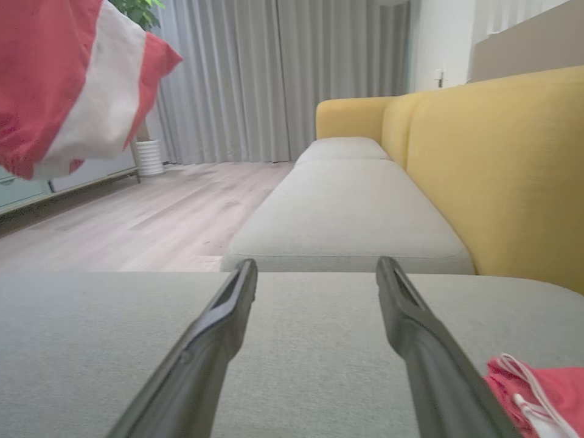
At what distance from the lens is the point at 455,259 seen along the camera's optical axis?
23.18 inches

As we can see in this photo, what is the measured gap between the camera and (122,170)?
111.06 inches

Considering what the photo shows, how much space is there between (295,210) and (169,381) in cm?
75.7

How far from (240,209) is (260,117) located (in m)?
1.999

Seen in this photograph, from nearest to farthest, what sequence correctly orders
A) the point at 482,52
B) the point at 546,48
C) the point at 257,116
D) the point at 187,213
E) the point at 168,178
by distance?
the point at 546,48 → the point at 482,52 → the point at 187,213 → the point at 168,178 → the point at 257,116

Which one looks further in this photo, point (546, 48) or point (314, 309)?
point (546, 48)

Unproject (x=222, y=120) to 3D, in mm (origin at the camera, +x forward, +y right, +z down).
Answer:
(3791, -828, -1181)

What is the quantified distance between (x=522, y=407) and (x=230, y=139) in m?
3.927

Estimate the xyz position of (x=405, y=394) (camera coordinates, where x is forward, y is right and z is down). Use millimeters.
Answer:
(247, 100, 156)

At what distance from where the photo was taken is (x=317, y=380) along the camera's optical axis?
0.269 m

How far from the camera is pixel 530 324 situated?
324 millimetres

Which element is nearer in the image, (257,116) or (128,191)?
(128,191)

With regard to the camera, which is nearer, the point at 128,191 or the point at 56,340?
the point at 56,340

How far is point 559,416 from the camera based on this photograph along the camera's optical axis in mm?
194

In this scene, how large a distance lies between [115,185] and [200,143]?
1.213 metres

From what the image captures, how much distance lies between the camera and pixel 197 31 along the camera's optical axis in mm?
3523

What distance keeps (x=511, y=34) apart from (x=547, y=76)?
2.811 ft

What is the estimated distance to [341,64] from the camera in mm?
3381

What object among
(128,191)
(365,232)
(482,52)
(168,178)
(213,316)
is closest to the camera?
(213,316)

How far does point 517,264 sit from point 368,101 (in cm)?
244.5

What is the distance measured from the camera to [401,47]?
10.618 feet

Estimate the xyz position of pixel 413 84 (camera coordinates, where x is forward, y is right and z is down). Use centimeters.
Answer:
(295.7, 119.1, -131.5)

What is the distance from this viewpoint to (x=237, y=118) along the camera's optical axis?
374.7 cm
